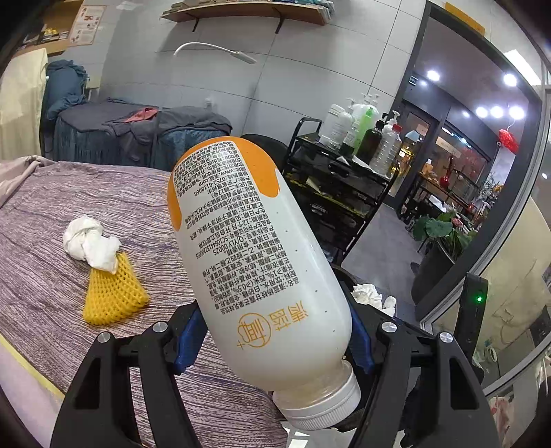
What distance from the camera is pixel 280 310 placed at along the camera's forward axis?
6.5cm

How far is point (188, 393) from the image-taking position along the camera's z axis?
0.424 ft

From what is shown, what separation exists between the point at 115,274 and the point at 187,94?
4.869 ft

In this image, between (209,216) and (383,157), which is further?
(383,157)

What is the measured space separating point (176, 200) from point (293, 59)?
1.225 m

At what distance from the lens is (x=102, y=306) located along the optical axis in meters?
0.175

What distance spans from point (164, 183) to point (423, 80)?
454.3cm

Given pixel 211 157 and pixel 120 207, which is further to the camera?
pixel 120 207

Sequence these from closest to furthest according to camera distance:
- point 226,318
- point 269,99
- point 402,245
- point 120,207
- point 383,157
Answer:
1. point 226,318
2. point 120,207
3. point 383,157
4. point 269,99
5. point 402,245

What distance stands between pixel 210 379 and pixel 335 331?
150 mm

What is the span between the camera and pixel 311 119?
70.8cm

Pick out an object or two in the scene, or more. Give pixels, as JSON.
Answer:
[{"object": "crumpled tissue", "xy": [90, 245]}, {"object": "yellow foam net", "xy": [114, 293]}]

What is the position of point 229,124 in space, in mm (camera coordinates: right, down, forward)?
(-268, -606, 1074)

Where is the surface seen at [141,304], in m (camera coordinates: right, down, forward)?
(-0.160, 0.087, 0.204)

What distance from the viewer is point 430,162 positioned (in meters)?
3.123

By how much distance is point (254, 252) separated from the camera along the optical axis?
0.232 feet

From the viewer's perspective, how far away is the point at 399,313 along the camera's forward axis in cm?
134.7

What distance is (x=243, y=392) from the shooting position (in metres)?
0.150
